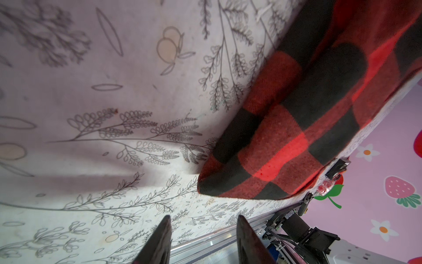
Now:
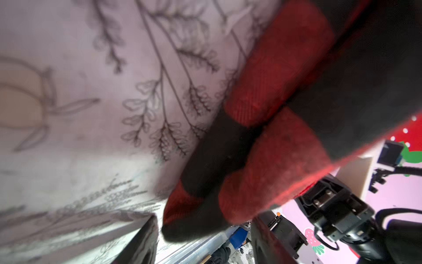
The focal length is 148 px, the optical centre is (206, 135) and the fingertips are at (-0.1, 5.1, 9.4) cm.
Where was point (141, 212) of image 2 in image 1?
[195, 156]
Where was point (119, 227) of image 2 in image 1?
[181, 164]
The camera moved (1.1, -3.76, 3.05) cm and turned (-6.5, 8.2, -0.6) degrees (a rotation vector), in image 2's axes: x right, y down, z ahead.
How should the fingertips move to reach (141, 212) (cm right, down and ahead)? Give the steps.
Same point in image 1: (195, 156)
Lens distortion: small
Corrected for the turn = (195, 156) rotated by (6.5, -8.2, 0.6) degrees = (173, 139)
Disparity in y = 139 - 212 = -73 px
Pixels from centre = 139 - 135 = 4 px
Depth = (focal length × move down - pixels from centre × move ahead) / disparity = (148 × (-3.76) - 4 × 3.05) / (-73) = (-556.48 - 12.2) / (-73) = -568.68 / (-73) = 7.8 cm
Right of the camera ≈ -3.4 cm
Down from the camera ≈ 3.8 cm
From the fingertips = (right, down, depth) - fingertips = (-3.4, 3.8, 7.8) - (-0.1, 5.1, 9.4) = (-3.3, -1.3, -1.6) cm
If I closed now, would that point be between the fingertips? no
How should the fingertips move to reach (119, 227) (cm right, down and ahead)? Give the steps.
Same point in image 1: (181, 164)
Lens distortion: small
Corrected for the turn = (181, 164) rotated by (6.5, -8.2, 0.6) degrees = (159, 147)
Disparity in y = 147 - 227 = -80 px
Pixels from centre = 147 - 135 = 12 px
Depth = (focal length × move down - pixels from centre × move ahead) / disparity = (148 × (-3.76) - 12 × 3.05) / (-80) = (-556.48 - 36.6) / (-80) = -593.08 / (-80) = 7.4 cm
Right of the camera ≈ -4.4 cm
Down from the camera ≈ 4.3 cm
From the fingertips = (right, down, depth) - fingertips = (-4.4, 4.3, 7.4) - (-0.1, 5.1, 9.4) = (-4.3, -0.8, -2.0) cm
If I closed now, would that point be between the fingertips? maybe
